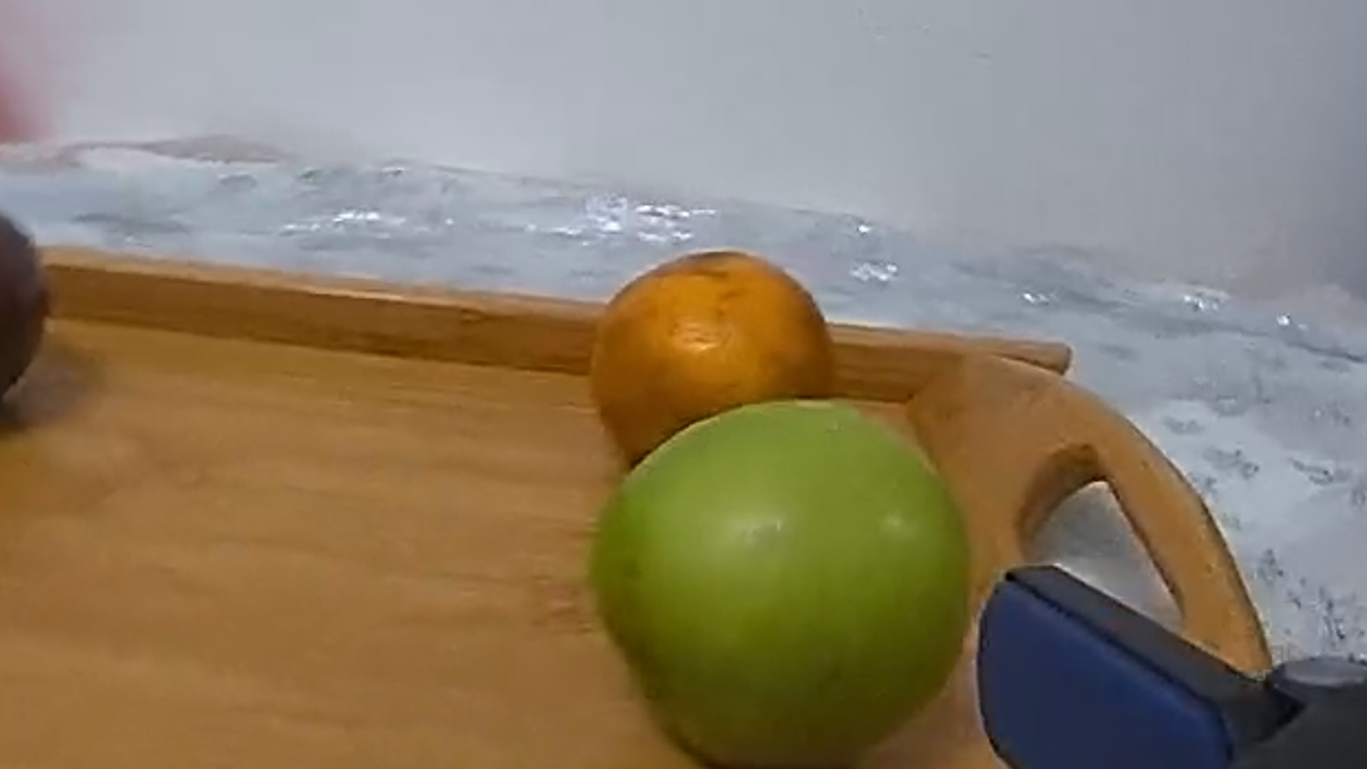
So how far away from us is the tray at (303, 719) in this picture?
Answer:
25.9 centimetres.
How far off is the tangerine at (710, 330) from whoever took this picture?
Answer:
34.0 centimetres.
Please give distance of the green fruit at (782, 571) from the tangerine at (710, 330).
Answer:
11.2 centimetres.
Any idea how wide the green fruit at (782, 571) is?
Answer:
5.5 centimetres.
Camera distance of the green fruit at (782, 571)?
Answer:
23.1 centimetres.
